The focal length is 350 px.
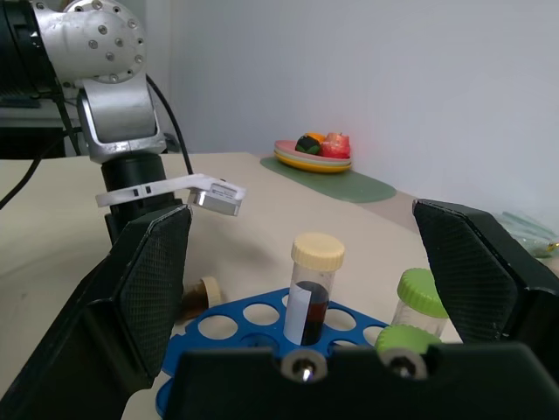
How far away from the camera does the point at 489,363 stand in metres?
0.045

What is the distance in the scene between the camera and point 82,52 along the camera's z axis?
0.227 meters

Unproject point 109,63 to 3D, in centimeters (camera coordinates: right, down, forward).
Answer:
(-11.7, -10.3, 23.9)

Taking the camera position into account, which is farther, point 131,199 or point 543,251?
point 543,251

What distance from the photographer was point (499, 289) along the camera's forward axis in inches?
2.55

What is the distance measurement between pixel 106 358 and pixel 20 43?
0.776 ft

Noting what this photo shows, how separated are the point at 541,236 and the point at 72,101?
609 millimetres

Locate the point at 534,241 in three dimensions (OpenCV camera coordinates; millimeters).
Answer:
(365, 45, 483)

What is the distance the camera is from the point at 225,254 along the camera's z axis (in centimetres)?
41.2

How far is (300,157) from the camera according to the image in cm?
78.1

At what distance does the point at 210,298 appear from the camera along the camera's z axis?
12.10 inches

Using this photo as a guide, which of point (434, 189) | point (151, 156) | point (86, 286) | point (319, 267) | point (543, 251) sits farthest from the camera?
point (434, 189)

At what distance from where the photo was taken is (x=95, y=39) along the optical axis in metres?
0.227

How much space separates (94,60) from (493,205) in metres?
0.675

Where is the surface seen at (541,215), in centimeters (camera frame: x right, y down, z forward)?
(45.6, 0.9, 58.9)

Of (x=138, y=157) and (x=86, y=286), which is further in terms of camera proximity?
(x=138, y=157)

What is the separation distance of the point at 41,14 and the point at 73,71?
3.5 centimetres

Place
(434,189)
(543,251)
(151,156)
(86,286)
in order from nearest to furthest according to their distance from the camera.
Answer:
(86,286) → (151,156) → (543,251) → (434,189)

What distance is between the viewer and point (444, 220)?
8.5 centimetres

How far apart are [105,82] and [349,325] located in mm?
259

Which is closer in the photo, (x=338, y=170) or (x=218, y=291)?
(x=218, y=291)

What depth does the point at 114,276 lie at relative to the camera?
6.3cm
